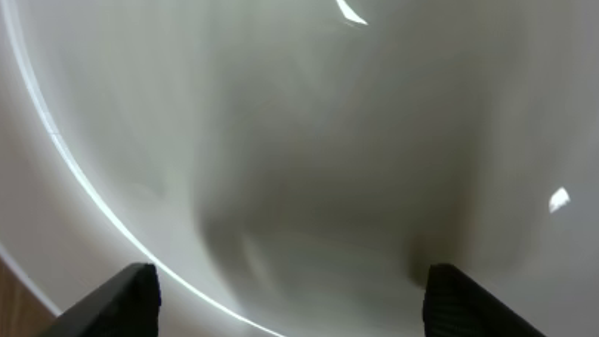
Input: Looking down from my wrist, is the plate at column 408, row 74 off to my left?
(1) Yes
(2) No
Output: 2
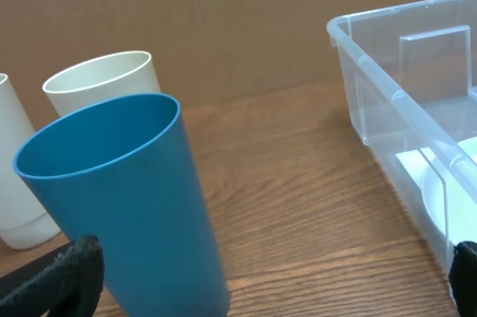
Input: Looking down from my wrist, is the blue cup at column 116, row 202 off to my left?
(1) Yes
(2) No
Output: 1
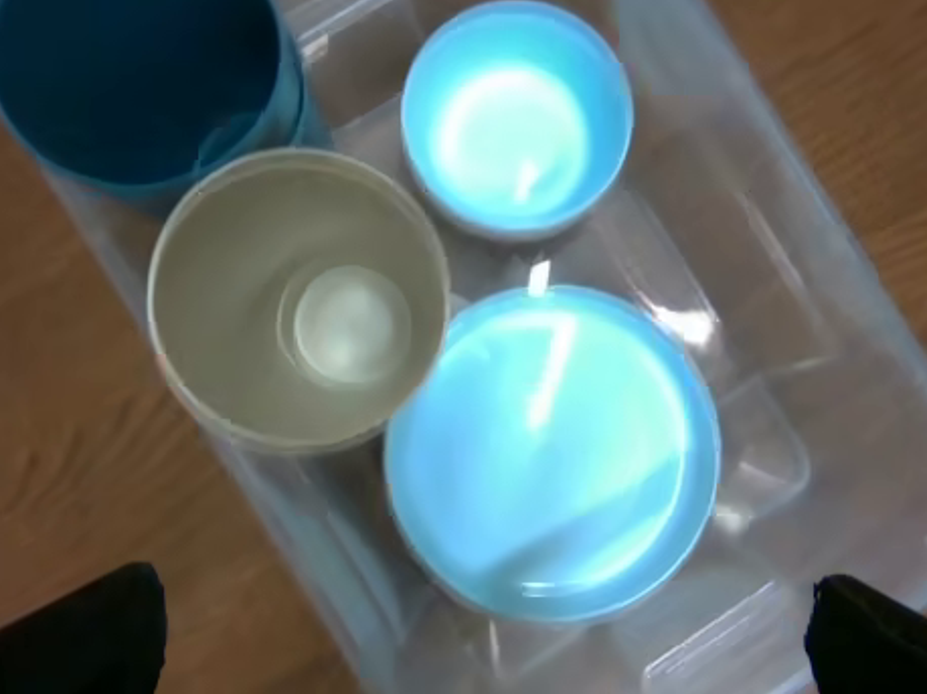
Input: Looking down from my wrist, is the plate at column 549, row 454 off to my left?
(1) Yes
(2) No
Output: 2
